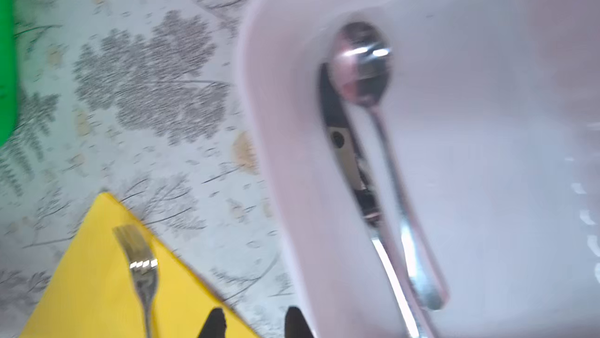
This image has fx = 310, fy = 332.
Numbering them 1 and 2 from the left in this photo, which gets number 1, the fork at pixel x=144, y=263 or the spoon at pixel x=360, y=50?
the fork
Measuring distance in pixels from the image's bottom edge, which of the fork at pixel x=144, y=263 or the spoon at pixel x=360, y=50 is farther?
the spoon
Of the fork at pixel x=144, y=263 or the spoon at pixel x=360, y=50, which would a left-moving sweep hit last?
the fork
